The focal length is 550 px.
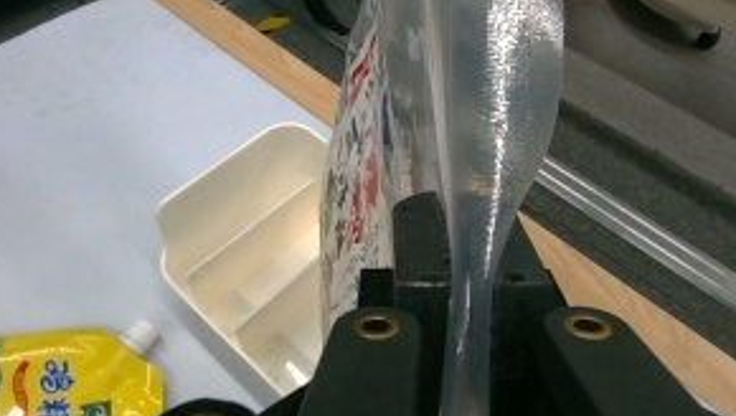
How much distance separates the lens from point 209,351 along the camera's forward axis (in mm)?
409

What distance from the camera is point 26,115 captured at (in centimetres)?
53.6

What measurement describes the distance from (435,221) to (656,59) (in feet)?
5.802

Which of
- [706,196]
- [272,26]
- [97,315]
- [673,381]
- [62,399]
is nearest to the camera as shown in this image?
[673,381]

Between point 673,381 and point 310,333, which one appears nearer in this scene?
point 673,381

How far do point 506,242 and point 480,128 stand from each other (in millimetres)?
19

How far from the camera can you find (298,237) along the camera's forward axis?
458 millimetres

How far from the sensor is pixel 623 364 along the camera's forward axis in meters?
0.062

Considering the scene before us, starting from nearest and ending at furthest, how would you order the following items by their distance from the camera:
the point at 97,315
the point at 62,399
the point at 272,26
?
1. the point at 62,399
2. the point at 97,315
3. the point at 272,26

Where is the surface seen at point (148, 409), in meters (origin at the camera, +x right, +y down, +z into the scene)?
(-0.147, 0.135, 0.377)

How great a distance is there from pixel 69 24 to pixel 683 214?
1273 mm

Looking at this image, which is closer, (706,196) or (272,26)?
(706,196)

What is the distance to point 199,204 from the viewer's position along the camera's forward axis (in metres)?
0.398

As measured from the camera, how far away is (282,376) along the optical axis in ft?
1.305

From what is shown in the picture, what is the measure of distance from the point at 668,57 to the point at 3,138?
66.29 inches

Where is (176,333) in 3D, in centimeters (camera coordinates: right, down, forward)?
(-14.1, 9.3, 41.6)

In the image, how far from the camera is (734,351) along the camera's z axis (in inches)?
42.13

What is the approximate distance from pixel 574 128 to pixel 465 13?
143.2 cm

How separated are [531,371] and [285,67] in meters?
0.577

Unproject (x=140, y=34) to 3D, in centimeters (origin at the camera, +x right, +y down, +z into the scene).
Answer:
(-24.7, -19.0, 61.1)

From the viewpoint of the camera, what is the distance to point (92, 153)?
0.512 meters

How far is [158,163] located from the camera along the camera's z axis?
508mm

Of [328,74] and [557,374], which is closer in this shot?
[557,374]
